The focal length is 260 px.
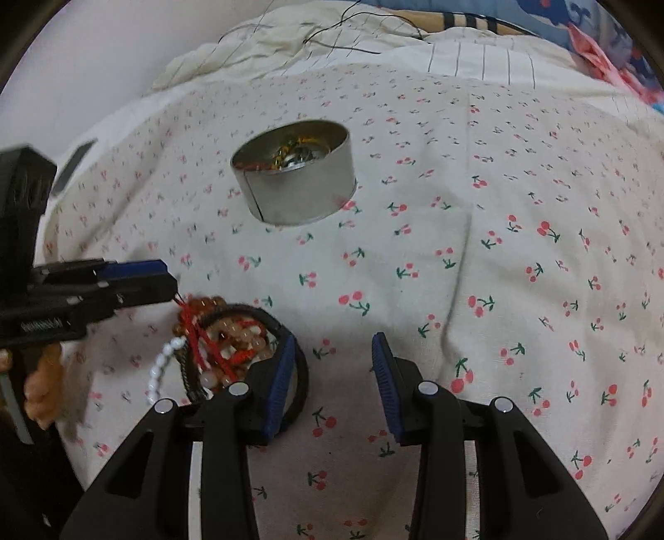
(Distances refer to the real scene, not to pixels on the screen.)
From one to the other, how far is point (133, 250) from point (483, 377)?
352 mm

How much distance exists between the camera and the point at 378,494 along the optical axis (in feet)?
0.275

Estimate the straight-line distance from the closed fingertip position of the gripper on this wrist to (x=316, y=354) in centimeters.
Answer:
1.5

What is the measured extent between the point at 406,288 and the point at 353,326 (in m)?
0.036

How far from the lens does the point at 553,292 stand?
111mm

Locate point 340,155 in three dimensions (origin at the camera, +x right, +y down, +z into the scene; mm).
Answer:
(5, -87, 167)

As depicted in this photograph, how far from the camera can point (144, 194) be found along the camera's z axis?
0.309 m

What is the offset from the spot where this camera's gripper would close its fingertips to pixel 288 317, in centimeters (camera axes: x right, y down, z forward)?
(-2.8, -1.3, 2.0)

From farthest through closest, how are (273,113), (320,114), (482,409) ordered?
(273,113)
(320,114)
(482,409)

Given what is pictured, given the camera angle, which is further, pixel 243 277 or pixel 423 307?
pixel 243 277

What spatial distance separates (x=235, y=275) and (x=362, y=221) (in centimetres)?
9.9

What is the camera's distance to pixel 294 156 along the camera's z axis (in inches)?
8.62

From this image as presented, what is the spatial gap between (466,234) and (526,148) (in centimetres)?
16.5

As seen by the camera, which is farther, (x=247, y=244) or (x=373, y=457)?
(x=247, y=244)

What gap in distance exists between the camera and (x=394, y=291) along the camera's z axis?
0.456ft

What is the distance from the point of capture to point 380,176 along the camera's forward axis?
20.9cm

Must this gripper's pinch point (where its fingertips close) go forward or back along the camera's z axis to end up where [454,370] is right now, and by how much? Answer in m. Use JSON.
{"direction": "back", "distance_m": 0.023}

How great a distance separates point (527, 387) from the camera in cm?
9.0

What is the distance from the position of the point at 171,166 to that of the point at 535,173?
0.474 meters

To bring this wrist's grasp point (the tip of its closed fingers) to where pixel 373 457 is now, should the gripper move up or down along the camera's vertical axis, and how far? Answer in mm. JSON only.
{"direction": "down", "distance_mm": 46}

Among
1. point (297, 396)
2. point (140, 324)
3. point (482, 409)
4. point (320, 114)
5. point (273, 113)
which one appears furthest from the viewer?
point (273, 113)

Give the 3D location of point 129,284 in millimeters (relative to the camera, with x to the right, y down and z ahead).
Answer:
(-119, 3, 115)

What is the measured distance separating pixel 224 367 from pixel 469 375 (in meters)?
0.129

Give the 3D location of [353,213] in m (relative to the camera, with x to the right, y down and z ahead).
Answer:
(0.015, -0.049, 0.188)

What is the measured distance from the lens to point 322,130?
207 mm

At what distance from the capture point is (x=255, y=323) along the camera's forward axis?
14.6 centimetres
